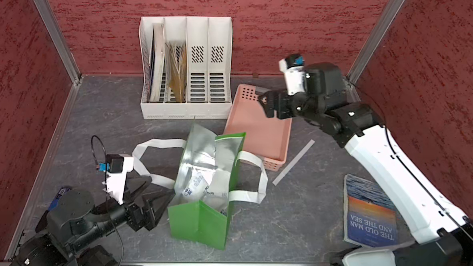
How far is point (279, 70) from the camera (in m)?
0.697
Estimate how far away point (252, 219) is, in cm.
86.1
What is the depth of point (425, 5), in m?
0.874
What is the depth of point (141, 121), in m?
1.079
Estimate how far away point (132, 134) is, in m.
1.047
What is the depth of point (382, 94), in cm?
108.2
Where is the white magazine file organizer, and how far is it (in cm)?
(188, 73), 122.1 cm
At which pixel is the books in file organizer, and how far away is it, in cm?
(163, 55), 95.6 cm
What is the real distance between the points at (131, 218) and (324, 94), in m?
0.445
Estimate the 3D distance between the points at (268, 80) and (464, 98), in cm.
63.0
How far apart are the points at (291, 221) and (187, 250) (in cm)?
31.6
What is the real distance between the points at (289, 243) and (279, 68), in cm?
49.9
